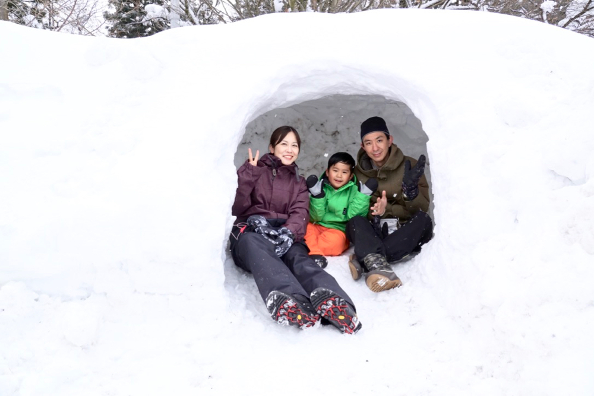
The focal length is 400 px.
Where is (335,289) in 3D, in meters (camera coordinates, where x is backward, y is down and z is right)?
(-2.45, 0.55, 0.23)

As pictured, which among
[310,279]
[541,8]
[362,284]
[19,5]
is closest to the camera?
[310,279]

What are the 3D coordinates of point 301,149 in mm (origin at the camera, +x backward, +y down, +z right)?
(-5172, -615, 57)

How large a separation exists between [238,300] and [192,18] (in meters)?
7.88

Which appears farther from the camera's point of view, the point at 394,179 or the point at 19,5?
the point at 19,5

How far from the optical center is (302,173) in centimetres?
513

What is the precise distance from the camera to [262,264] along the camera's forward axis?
8.36 ft

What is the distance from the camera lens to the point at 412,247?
321cm

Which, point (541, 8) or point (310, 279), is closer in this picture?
point (310, 279)

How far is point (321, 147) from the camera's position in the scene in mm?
5184

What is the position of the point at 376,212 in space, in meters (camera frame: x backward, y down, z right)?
(-3.44, 0.12, 0.67)

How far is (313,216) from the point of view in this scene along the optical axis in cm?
355

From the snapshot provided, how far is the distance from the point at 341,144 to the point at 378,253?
237 cm

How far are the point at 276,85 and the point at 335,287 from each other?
1532 mm

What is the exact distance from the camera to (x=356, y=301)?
2.85m

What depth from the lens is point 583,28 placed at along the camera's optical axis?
28.6 ft

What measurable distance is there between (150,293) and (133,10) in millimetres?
9540

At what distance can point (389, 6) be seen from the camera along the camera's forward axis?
7.96 metres

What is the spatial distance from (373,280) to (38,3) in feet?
36.0

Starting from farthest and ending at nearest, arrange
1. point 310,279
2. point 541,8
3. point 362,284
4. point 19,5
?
point 19,5 → point 541,8 → point 362,284 → point 310,279

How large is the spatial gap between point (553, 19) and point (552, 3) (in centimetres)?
73

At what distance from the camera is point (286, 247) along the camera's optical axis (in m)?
2.92
